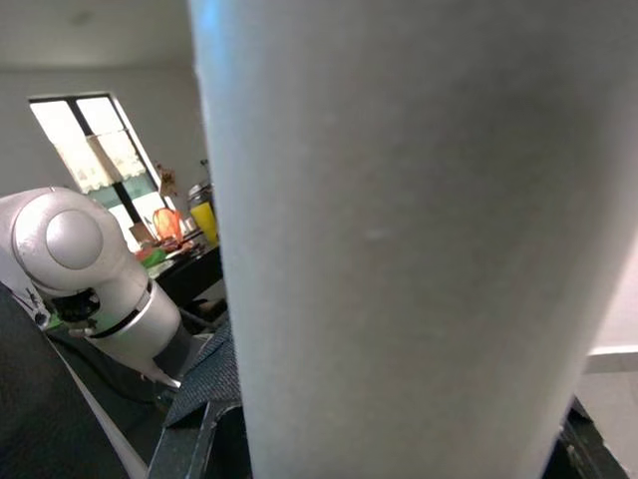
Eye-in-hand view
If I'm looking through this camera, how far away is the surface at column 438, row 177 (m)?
The camera is 0.049 meters from the surface at column 438, row 177.

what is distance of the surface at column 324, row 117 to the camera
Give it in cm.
5.0 centimeters.

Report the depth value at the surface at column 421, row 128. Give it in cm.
Maybe 4.8 centimeters.

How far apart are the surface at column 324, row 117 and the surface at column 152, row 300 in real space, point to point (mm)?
Somewhere around 310 millimeters.

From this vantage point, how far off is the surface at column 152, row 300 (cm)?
That's 32.1 centimeters.

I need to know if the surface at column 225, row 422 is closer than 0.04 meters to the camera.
No

